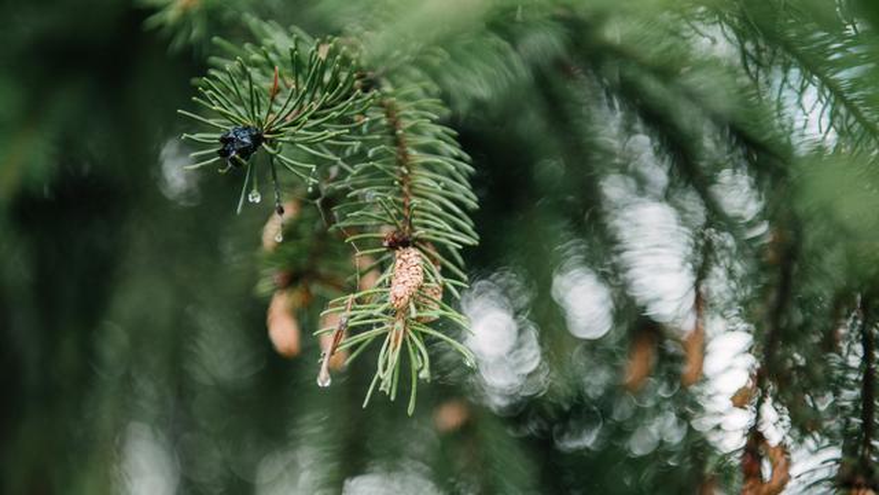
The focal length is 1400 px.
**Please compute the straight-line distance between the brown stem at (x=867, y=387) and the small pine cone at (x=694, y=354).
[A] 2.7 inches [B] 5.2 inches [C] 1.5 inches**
[A] 2.7 inches

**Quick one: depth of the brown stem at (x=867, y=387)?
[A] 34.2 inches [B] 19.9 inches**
[B] 19.9 inches

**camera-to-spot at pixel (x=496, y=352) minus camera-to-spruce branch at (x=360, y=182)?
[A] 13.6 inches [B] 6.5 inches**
[B] 6.5 inches

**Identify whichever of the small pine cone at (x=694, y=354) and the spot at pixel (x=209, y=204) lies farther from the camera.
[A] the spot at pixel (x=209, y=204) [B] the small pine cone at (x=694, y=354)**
[A] the spot at pixel (x=209, y=204)

